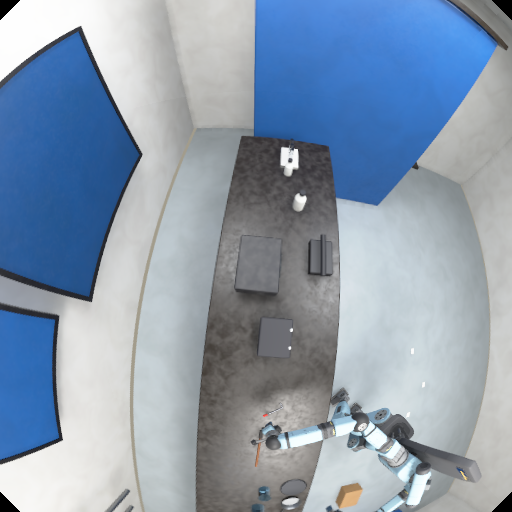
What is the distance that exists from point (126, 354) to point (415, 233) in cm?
403.3

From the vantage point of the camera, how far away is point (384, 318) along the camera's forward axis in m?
2.07

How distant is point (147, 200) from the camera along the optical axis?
6.870 ft

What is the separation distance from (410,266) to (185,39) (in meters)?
4.13

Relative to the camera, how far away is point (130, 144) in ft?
4.51

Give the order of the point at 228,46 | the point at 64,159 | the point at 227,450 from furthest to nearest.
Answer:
the point at 228,46, the point at 227,450, the point at 64,159

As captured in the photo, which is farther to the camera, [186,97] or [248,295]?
[186,97]

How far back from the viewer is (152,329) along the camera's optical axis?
2.01 meters

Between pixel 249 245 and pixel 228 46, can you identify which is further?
pixel 228 46

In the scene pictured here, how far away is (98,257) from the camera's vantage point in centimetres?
123.6

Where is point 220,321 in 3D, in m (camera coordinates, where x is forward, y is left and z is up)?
(1.173, 0.207, -0.383)

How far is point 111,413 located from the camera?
1.33 m

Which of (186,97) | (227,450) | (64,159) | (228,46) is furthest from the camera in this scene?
(186,97)

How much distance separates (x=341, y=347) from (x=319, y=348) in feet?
3.61

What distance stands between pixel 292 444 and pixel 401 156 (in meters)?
2.48

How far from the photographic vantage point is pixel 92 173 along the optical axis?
103.7 cm

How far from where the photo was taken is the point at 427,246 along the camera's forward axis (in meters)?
2.38

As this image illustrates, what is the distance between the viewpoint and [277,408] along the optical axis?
1.01 meters

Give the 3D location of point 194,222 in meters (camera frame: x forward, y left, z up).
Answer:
(2.417, 0.736, 0.401)

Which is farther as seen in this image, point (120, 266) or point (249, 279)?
point (120, 266)

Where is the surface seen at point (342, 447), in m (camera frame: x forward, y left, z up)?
(1.566, -1.008, -2.231)

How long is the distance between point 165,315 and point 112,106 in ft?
6.70

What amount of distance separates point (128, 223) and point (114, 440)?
2362 millimetres
